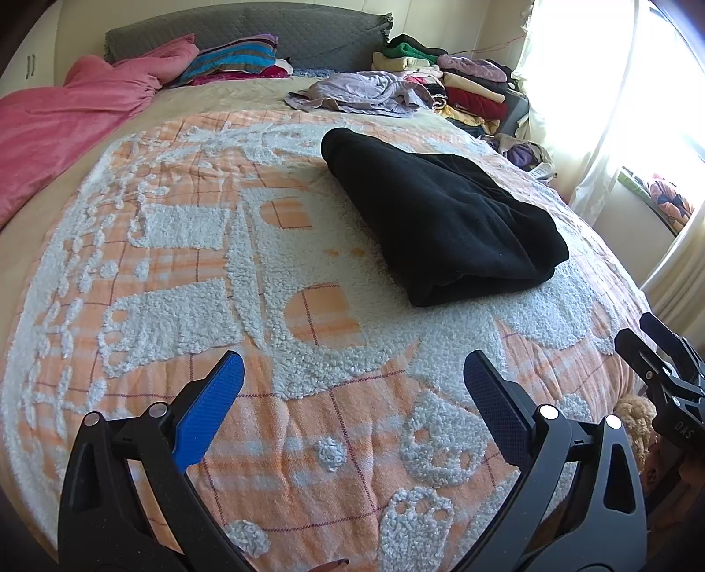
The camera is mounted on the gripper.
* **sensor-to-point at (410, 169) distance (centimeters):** 22.4
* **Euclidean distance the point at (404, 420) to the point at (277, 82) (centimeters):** 147.2
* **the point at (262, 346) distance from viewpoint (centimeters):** 15.5
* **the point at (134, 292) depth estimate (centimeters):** 16.0
